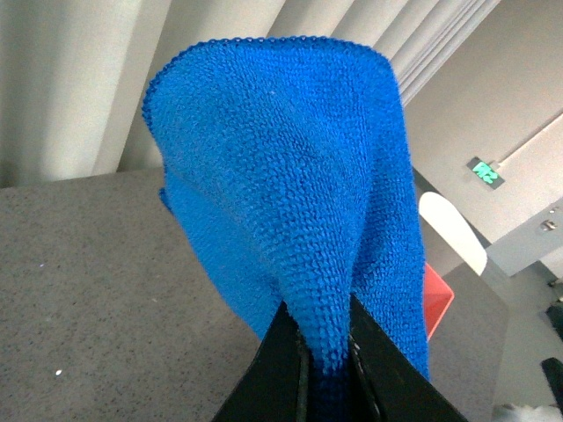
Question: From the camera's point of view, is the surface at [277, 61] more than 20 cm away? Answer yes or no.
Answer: no

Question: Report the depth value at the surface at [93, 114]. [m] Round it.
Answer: approximately 0.40 m

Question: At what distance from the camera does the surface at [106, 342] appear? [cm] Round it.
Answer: approximately 37 cm

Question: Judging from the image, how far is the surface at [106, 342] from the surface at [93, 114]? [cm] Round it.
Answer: approximately 25 cm

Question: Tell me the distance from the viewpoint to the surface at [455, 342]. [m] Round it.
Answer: approximately 0.73 m

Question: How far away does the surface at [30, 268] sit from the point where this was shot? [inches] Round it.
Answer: approximately 15 in

